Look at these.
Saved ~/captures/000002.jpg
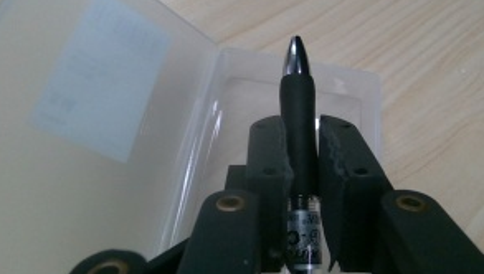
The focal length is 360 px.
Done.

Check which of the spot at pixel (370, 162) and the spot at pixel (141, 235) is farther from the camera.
The spot at pixel (141, 235)
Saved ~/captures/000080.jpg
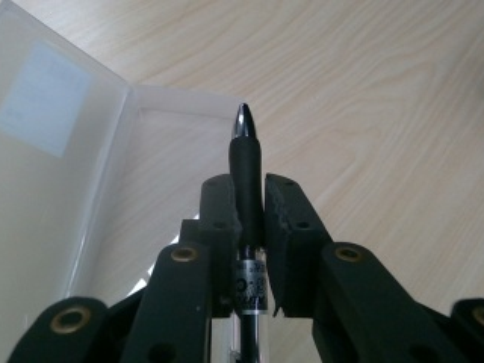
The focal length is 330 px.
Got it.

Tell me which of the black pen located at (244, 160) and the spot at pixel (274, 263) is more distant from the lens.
The black pen located at (244, 160)
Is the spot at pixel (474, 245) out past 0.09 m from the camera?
Yes
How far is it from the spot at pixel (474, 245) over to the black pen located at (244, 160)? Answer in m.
About 0.164 m
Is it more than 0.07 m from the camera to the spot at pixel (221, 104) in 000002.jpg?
Yes
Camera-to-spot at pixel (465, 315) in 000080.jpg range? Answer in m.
About 0.060 m
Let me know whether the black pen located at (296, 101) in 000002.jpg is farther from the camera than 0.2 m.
No
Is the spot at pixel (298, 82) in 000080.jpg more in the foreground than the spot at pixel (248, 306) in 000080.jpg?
No
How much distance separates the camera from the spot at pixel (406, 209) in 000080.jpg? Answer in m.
About 0.205 m
